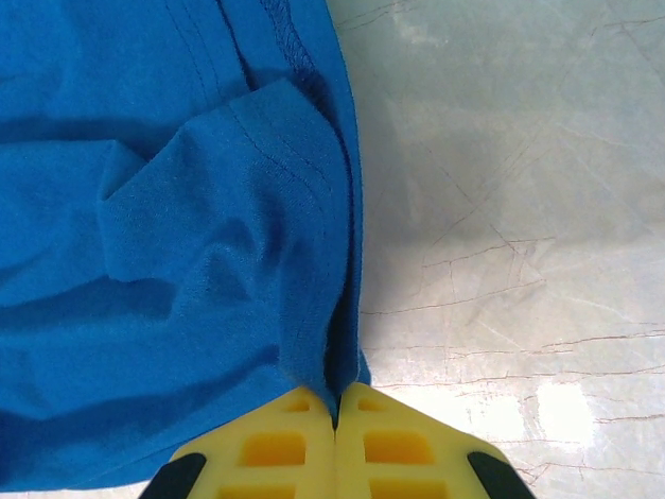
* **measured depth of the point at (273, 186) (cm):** 12.8
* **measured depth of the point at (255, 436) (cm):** 7.0
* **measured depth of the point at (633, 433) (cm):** 12.6
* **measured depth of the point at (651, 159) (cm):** 11.2
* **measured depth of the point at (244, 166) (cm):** 12.8
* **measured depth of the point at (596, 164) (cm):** 11.5
